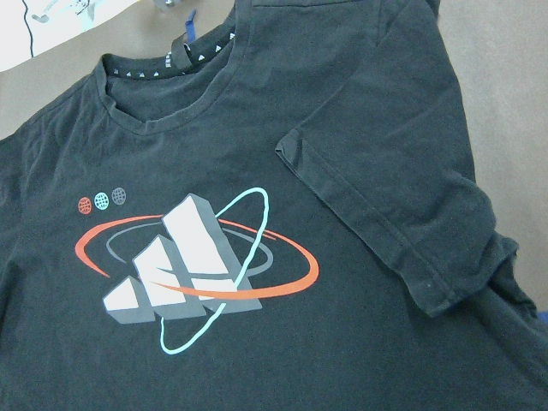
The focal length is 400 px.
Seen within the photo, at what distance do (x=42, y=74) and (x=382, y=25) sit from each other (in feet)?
1.420

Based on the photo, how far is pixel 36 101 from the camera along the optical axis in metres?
0.506

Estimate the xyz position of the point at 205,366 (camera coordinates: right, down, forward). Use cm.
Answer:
(-5.8, 13.5, 32.9)

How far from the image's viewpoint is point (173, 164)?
0.389 metres

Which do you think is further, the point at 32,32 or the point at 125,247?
the point at 32,32

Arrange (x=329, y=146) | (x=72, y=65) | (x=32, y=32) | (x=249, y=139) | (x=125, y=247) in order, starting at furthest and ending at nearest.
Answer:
(x=32, y=32), (x=72, y=65), (x=125, y=247), (x=249, y=139), (x=329, y=146)

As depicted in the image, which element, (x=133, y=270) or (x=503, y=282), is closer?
(x=503, y=282)

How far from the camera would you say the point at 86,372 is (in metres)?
0.372

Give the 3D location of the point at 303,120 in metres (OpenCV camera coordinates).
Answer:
(0.025, -0.074, 0.351)

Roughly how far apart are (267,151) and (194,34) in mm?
174

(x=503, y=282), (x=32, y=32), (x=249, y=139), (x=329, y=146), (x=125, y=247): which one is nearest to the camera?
(x=503, y=282)

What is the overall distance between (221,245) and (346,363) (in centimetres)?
14.3

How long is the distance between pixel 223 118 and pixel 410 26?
0.598 ft

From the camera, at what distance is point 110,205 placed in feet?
1.342

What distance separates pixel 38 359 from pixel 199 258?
20.5 cm

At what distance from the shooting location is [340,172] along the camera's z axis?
32.2cm

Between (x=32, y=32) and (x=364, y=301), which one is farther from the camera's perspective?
(x=32, y=32)

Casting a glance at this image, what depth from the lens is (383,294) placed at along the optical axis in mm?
291

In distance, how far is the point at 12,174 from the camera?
1.601ft

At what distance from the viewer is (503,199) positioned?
27.8cm

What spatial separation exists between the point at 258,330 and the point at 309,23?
28.1 cm

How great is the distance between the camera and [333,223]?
1.044 ft

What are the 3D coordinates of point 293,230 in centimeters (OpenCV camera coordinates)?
(1.5, 2.2, 33.0)
